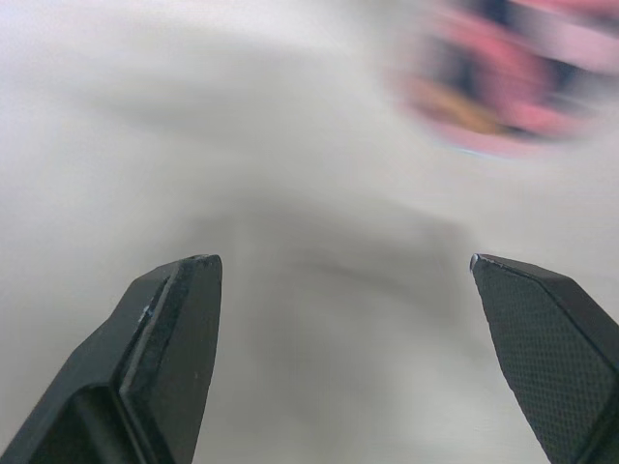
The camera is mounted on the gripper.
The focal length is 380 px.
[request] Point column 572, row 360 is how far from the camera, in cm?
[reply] about 6.5 centimeters
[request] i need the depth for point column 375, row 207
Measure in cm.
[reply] about 11.8 centimeters
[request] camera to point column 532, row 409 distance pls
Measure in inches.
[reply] about 3.0 inches
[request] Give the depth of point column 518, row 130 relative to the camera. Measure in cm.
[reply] about 13.1 centimeters
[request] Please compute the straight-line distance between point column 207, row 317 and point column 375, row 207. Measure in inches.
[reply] about 2.4 inches
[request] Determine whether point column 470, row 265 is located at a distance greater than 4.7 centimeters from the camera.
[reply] yes
